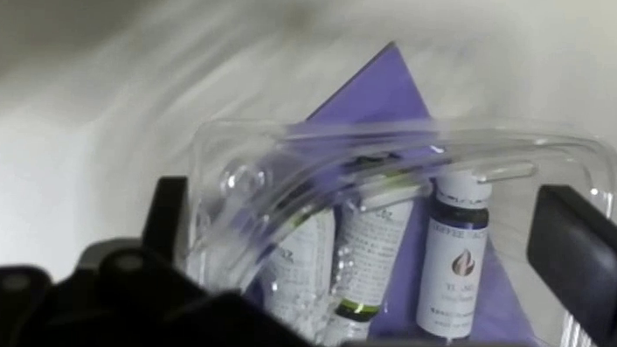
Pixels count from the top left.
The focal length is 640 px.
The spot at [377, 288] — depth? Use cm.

26.2 centimeters

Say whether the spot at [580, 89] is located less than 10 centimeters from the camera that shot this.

no

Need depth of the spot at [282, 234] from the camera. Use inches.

9.1 inches

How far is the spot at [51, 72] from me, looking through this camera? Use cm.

19.0 centimeters

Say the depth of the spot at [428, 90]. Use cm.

28.3 centimeters

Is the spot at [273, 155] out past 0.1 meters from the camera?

yes

